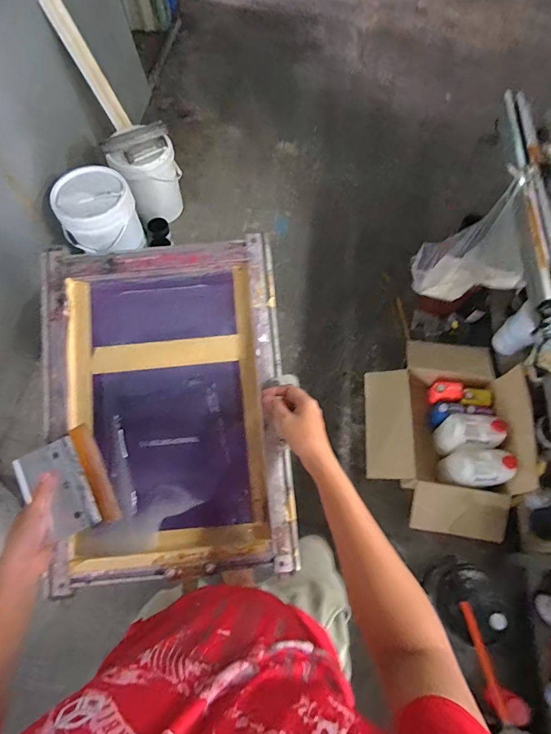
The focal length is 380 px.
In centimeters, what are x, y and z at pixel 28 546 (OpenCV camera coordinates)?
(-33.4, 24.3, 51.8)

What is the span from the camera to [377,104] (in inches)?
85.54

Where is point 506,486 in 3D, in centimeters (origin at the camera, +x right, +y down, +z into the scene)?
(78.6, 40.5, 130.3)

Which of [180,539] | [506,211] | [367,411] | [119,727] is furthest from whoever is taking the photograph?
[367,411]

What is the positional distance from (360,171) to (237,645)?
2.19 meters

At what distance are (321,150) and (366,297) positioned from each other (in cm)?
99.8

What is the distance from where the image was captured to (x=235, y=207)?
200.7 cm

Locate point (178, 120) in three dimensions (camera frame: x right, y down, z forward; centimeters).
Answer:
(-58.3, -147.2, 229.2)

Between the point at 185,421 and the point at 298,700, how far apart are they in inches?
17.79

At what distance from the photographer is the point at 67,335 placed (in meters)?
0.65

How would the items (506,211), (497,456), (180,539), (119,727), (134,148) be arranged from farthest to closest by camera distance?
(134,148), (497,456), (506,211), (180,539), (119,727)

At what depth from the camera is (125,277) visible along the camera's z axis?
0.68 metres

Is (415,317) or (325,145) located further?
(325,145)

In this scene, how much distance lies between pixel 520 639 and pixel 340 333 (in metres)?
1.24

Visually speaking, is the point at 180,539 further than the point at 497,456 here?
No

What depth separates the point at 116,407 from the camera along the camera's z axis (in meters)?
0.66

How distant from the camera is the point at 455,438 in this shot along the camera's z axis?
1346mm

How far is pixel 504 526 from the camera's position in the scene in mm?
1316

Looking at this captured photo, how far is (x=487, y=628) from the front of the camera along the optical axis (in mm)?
1096

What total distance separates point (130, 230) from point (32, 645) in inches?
59.01

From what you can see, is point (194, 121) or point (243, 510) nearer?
point (243, 510)

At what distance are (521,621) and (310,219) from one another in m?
1.87

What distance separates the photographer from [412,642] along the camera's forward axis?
387 mm
